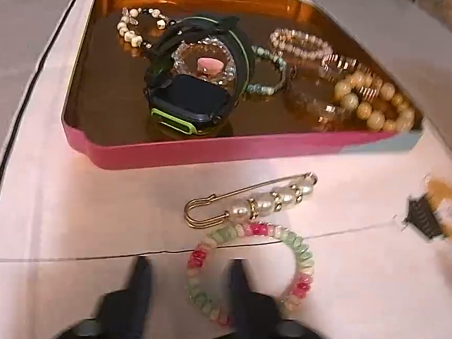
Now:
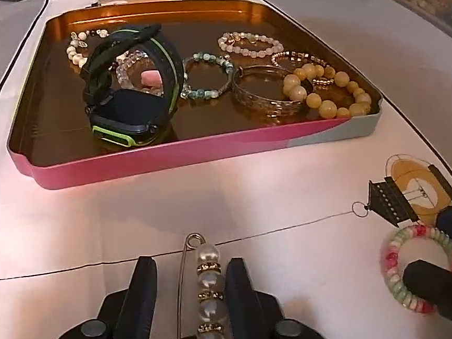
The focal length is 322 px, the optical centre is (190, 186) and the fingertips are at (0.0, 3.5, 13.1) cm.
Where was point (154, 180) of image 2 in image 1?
[212, 172]
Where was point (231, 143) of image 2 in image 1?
[288, 144]
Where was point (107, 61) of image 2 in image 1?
[175, 45]
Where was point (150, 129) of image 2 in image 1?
[214, 119]
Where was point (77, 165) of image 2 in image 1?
[137, 148]
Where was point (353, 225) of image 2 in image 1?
[392, 236]
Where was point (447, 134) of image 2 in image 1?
out of view
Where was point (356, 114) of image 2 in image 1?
[401, 129]
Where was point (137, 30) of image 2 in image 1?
[215, 20]
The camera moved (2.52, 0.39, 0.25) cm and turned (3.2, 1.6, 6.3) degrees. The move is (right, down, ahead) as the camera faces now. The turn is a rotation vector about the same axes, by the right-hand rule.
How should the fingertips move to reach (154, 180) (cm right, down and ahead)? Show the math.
In image 1: (212, 172)
Lens distortion: small
Without the rotation = (212, 172) rotated by (-3.2, -1.6, -6.3) degrees = (202, 188)
Parallax in x = 202 - 154 = 48 px
Pixels from centre = 202 - 190 = 12 px
Depth = (focal length * move right - pixels from centre * move ahead) / parallax = (322 * 2.52 - 12 * 0.25) / 48 = (811.44 - 3) / 48 = 808.44 / 48 = 16.8 cm
Right of the camera = (x - centre x) * depth / focal length = (154 - 190) * 16.8 / 322 = -1.9 cm
Down from the camera = (y - centre y) * depth / focal length = (180 - 186) * 16.8 / 322 = -0.3 cm
Offset = (right, down, depth) - fingertips = (-1.9, -0.3, 16.8) - (0.0, 3.5, 13.1) = (-1.9, -3.8, 3.7) cm
If I closed now, would that point be between the fingertips? no
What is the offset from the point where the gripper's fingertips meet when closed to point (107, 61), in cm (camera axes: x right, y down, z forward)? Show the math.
In image 1: (175, 45)
Lens distortion: too large to triangulate
Estimated depth ~ 16.2 cm
Right of the camera ~ -4.5 cm
Down from the camera ~ -6.8 cm
Offset = (right, down, depth) - fingertips = (-4.5, -6.8, 16.2) - (0.0, 3.5, 13.1) = (-4.5, -10.3, 3.1) cm
If I closed now, would that point be between the fingertips? no
